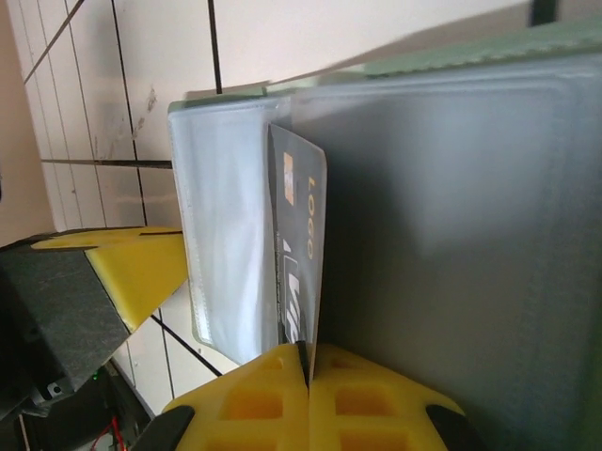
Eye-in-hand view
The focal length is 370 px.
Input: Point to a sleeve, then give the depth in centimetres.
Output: (226, 235), 13.0 centimeters
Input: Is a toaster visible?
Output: no
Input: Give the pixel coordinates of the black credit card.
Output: (299, 244)
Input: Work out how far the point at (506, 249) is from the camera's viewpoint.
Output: 6.4 centimeters
